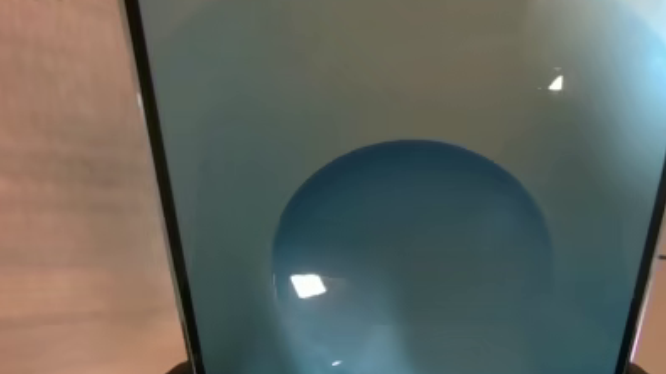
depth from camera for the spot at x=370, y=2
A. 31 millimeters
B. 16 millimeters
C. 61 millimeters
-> C
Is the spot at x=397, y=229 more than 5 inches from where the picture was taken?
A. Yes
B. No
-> B
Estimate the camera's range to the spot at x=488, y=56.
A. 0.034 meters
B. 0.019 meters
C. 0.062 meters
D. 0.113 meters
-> C
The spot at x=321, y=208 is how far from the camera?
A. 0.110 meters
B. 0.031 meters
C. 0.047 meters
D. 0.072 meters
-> D
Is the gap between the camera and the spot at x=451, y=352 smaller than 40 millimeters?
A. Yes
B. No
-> B
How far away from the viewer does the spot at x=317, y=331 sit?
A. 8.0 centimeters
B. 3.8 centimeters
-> A
